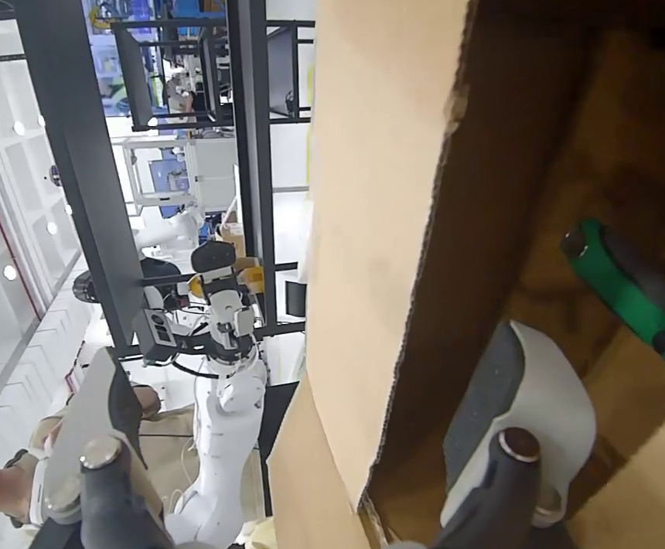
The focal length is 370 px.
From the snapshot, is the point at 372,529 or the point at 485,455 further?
the point at 372,529

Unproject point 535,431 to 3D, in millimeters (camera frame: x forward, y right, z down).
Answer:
(74, 41, 32)

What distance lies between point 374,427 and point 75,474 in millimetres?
129

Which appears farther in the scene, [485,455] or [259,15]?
[259,15]

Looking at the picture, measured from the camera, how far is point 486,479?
6.8 centimetres

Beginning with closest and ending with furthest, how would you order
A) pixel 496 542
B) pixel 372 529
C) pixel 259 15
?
pixel 496 542 → pixel 372 529 → pixel 259 15

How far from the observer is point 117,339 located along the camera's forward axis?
749 mm

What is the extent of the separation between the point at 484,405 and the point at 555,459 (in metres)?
0.02

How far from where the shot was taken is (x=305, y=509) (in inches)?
9.97

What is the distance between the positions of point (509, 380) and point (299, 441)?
0.24 m

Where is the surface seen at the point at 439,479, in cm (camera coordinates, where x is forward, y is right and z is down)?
(21.0, 6.2, 12.1)

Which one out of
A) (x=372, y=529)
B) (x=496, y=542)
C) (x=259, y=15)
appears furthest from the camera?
(x=259, y=15)

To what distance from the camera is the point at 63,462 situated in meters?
0.07

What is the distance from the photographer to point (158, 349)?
437 millimetres

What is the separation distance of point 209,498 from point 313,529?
1.636ft

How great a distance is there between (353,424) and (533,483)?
14.0cm

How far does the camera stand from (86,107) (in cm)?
71.0

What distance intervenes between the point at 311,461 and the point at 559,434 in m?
0.22

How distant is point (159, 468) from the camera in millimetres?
874

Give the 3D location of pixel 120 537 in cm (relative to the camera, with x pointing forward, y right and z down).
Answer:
(5.8, -3.6, 4.5)

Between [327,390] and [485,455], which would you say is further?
[327,390]

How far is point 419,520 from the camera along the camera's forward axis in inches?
7.44

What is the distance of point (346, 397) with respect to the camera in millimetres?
201
